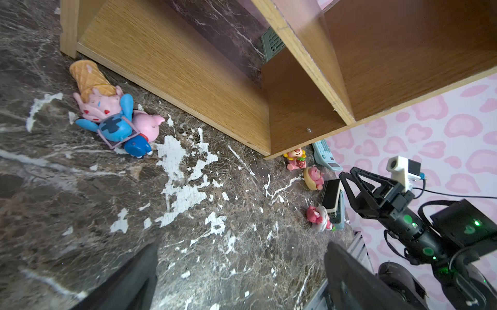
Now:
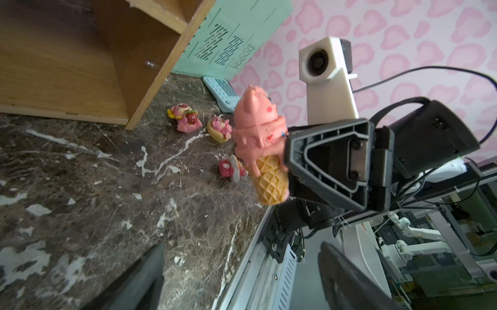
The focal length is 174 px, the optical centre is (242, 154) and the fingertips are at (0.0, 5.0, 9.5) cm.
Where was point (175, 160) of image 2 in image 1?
[282, 192]
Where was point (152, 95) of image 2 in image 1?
[296, 147]
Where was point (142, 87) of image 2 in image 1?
[292, 140]
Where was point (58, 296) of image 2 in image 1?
[224, 254]
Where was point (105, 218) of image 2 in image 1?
[246, 217]
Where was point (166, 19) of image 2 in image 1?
[340, 110]
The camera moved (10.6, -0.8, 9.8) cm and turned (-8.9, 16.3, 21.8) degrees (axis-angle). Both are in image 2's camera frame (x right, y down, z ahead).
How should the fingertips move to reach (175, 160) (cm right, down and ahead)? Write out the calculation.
Same point in image 1: (282, 192)
Lens distortion: small
Corrected for the turn = (282, 192) rotated by (8.9, -16.3, -21.8) degrees = (238, 157)
Parallax in x = 238 − 175 = 63 px
Pixels from centre = 238 − 242 = -4 px
Depth = (focal length × move right − pixels from centre × move ahead) / parallax = (174 × 10.6 − (-4) × 9.8) / 63 = (1844.4 − (-39.2)) / 63 = 1883.6 / 63 = 29.9 cm
Right of the camera = (x − centre x) × depth / focal length = (175 − 242) × 29.9 / 174 = -11.5 cm
Down from the camera = (y − centre y) × depth / focal length = (160 − 154) × 29.9 / 174 = 1.0 cm
From the fingertips = (right, down, depth) − fingertips = (-11.5, 1.0, 29.9) − (0.0, 5.0, 9.5) = (-11.5, -4.0, 20.4) cm
Between the fingers? no
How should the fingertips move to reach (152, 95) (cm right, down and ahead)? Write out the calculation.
Same point in image 1: (296, 147)
Lens distortion: small
Corrected for the turn = (296, 147) rotated by (8.9, -16.3, -21.8) degrees = (235, 111)
Parallax in x = 235 − 152 = 83 px
Pixels from centre = 235 − 242 = -7 px
Depth = (focal length × move right − pixels from centre × move ahead) / parallax = (174 × 10.6 − (-7) × 9.8) / 83 = (1844.4 − (-68.6)) / 83 = 1913 / 83 = 23.0 cm
Right of the camera ≈ -12.0 cm
Down from the camera ≈ -7.3 cm
From the fingertips = (right, down, depth) − fingertips = (-12.0, -7.3, 23.0) − (0.0, 5.0, 9.5) = (-12.0, -12.3, 13.5) cm
Between the fingers? no
